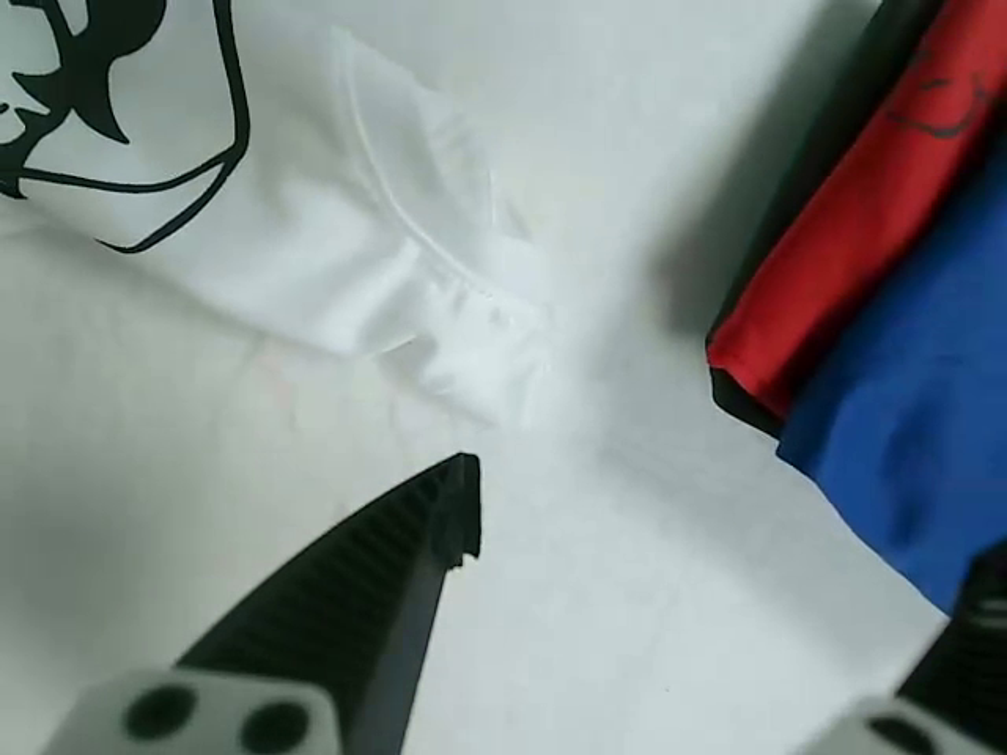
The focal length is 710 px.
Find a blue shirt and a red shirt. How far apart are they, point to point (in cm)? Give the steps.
Blue shirt: pixel (921, 425), depth ≈ 18.9 cm
Red shirt: pixel (850, 238), depth ≈ 19.9 cm
Offset across the image ≈ 5.3 cm
Depth offset = 19.9 - 18.9 = 1.0 cm
Distance = √(offset across the image² + depth offset²) = √(5.3² + 1.0²) = 5.4 cm
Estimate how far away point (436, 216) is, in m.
0.24
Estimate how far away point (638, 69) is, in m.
0.24
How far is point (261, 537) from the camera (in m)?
0.26
